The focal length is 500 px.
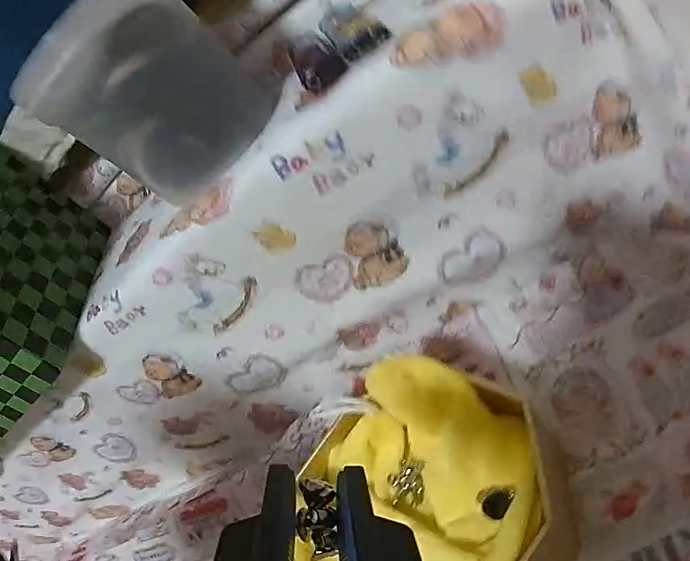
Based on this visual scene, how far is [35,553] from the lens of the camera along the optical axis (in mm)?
417

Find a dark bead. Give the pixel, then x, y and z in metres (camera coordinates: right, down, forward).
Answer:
(496,502), at (0.061, 0.084, 0.173)

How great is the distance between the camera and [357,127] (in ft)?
0.628

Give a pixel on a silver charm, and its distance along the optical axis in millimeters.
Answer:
(408, 482), 208 millimeters

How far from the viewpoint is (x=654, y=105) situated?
180 millimetres

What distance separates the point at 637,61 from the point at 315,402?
10.02 inches

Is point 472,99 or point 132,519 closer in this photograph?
point 472,99

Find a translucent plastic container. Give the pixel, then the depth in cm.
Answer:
[166, 79], 19.4 cm

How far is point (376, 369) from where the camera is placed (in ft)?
0.667

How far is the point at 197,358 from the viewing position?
0.847ft

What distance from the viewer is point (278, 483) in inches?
4.18

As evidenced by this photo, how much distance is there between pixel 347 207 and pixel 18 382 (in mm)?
195

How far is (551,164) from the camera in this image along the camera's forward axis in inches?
8.23

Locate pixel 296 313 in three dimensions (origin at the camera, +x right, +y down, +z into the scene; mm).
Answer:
(-24, 16, 248)

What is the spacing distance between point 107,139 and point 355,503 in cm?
19.6

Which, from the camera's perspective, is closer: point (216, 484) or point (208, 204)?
point (208, 204)

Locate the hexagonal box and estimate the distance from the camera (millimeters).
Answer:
(540,458), 152 millimeters

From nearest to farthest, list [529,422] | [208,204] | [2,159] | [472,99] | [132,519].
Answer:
1. [529,422]
2. [472,99]
3. [208,204]
4. [2,159]
5. [132,519]

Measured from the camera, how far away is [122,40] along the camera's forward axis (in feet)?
0.580

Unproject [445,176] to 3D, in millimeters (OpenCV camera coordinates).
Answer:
(43, -45, 209)

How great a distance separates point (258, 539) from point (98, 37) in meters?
0.196
